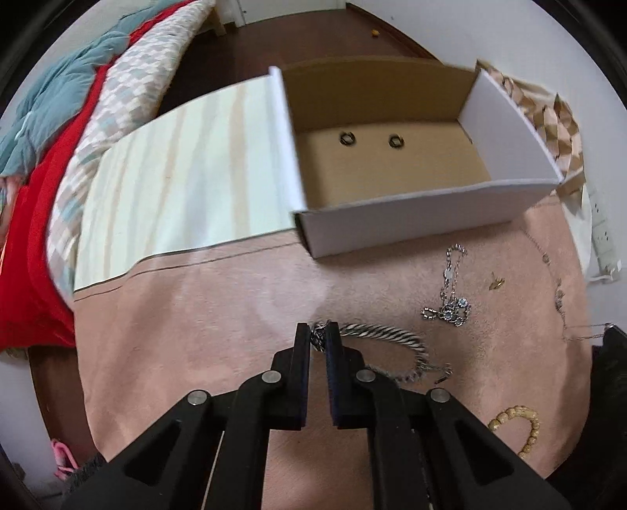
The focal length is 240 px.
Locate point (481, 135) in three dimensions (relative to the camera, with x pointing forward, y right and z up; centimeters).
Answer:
(15.9, 15.5, 12.2)

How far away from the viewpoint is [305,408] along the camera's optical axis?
7.3 centimetres

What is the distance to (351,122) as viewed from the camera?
18.4cm

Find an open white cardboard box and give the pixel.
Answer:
(423, 219)

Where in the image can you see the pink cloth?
(176, 353)

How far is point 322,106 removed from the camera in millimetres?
164

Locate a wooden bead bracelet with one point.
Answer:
(517,427)

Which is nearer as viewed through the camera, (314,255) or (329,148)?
(314,255)

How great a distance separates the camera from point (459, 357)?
138 millimetres

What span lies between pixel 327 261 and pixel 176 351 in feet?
0.432

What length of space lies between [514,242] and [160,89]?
62.5 centimetres

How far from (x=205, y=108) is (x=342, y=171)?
7.52 inches

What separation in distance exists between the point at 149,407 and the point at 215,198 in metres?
0.187

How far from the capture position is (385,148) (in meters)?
0.180

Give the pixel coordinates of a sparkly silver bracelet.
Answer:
(450, 290)

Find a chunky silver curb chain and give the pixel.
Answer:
(384, 335)

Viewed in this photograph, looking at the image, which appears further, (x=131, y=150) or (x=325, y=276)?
(x=131, y=150)

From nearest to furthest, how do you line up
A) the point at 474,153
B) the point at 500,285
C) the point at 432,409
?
the point at 432,409
the point at 500,285
the point at 474,153

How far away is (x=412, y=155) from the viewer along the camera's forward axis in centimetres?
17.7

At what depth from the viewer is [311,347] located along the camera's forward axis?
14.9 centimetres

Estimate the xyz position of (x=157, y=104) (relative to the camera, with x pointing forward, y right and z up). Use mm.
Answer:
(331, -326, 334)

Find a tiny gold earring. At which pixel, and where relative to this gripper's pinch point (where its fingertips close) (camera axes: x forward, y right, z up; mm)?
[495, 283], offset (17, 140, 22)

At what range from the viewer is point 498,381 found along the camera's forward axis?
0.129 metres
